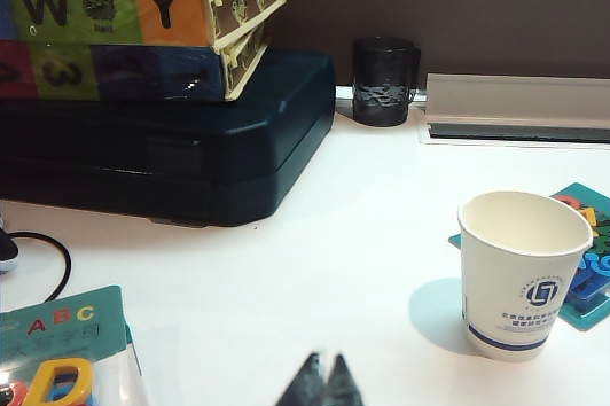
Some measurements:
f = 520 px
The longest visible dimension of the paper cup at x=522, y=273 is 10 centimetres.
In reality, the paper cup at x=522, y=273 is 6 centimetres wide.
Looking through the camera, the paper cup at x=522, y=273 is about 28 centimetres away.
